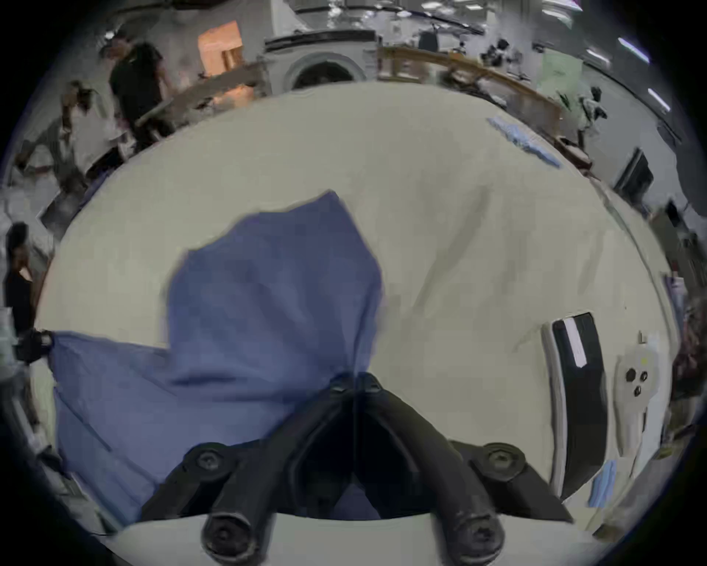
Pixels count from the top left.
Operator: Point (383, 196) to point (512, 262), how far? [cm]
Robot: 13.5 cm
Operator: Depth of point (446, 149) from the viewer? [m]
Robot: 0.240 m
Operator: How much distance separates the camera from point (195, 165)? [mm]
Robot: 239 mm
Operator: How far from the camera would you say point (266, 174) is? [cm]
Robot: 20.6 cm
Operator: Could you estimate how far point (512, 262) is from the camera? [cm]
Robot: 15.5 cm
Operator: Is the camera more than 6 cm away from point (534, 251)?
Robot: yes
